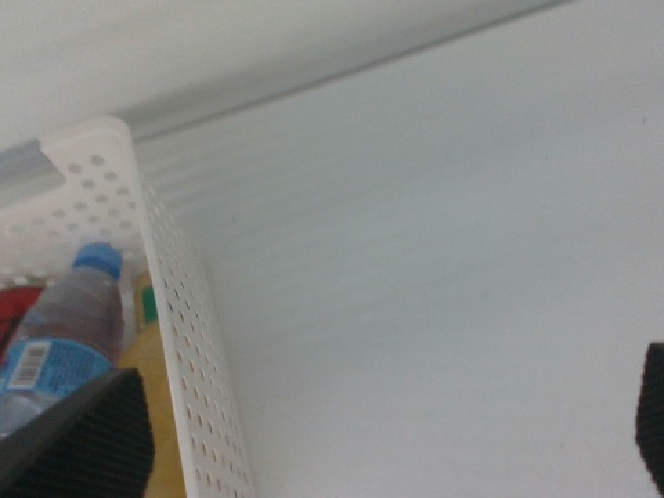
Lateral offset, tool tip to the blue cap at <54, 346>?
A) right by 0.19 meters B) left by 0.19 meters
B
Align with the red can at <7, 317>: left or right?
A) left B) right
A
What's the remaining forward stroke to the red can at <7, 317>?
A) 1.18 meters B) 0.59 meters C) 2.33 meters D) 0.30 meters
D
Quick check: fingertips to the blue cap at <54, 346>, along the approach axis, how far?
A) 0.60 meters B) 0.22 meters C) 0.37 meters
B
